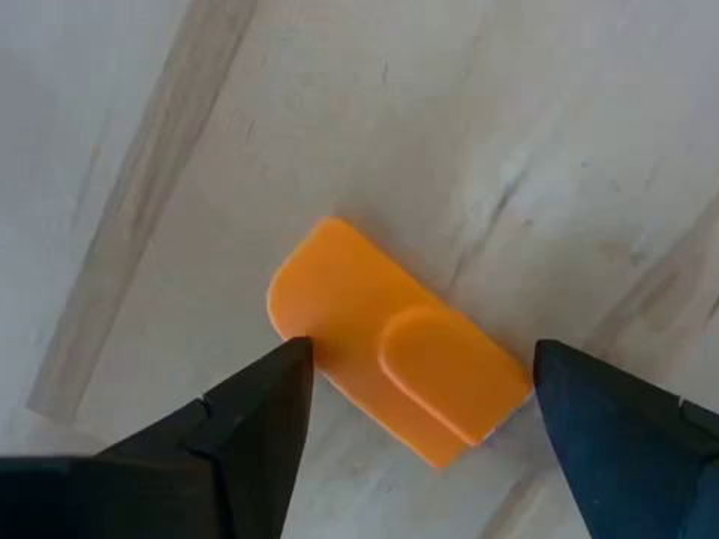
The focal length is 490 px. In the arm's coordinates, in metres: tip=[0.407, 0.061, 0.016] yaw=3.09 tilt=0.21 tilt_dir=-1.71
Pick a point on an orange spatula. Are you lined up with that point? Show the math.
Orange spatula: at (394, 361)
Where the gripper would land: (426, 358)
Gap right in the picture ≈ -0.007 m
Gap up in the picture ≈ 0.001 m
Picture right, in the arm's axes = (cos(yaw), sin(yaw)) = (cos(3.09), sin(3.09)) = (-0.999, 0.052)
Picture up, in the arm's axes = (-sin(yaw), cos(yaw)) = (-0.052, -0.999)
Move = gap right × picture right + gap up × picture up = -0.007 × (-0.999, 0.052) + 0.001 × (-0.052, -0.999) = (0.007, -0.001) m
New position = tip + move = (0.407, 0.061) + (0.007, -0.001) = (0.414, 0.060) m
Length of the move = √(0.007² + (-0.001)²) = 0.007 m
Lined up (within 0.02 m)? 0.007 < 0.02, so yes
